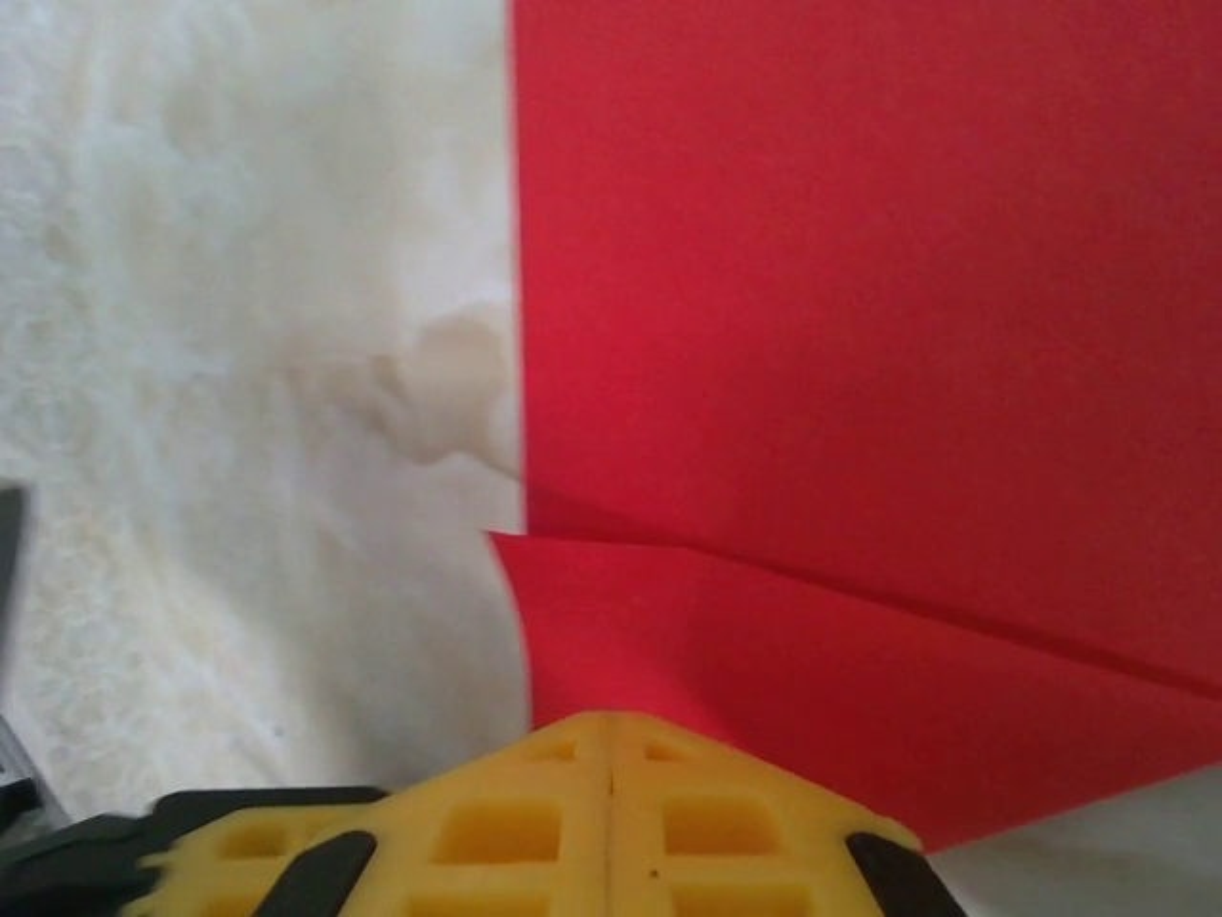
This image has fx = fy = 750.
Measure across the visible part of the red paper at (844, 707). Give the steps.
Actual size ≈ 8.3 cm
Edges: (523, 614), (1125, 788)
Apparent size = √((1125 - 523)² + (788 - 614)²) = 627 px
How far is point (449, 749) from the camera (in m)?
0.147
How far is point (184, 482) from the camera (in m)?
0.215
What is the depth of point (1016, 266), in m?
0.071
